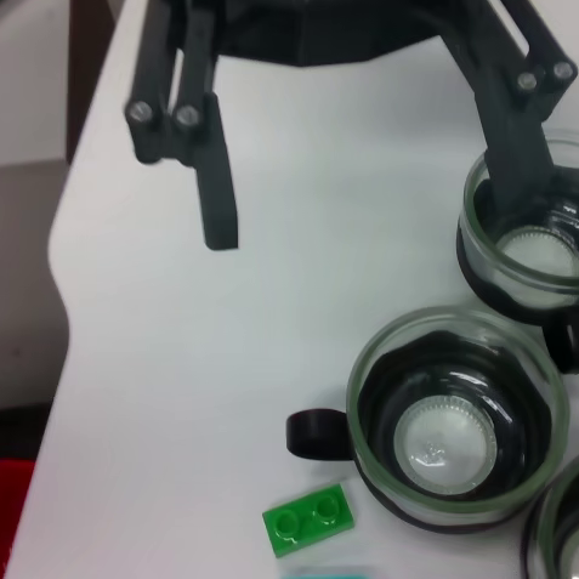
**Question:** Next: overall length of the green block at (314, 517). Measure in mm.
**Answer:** 31 millimeters.

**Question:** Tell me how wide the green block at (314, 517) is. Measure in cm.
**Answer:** 1.6 centimeters.

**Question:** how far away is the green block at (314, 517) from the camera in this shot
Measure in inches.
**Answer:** 10.7 inches.

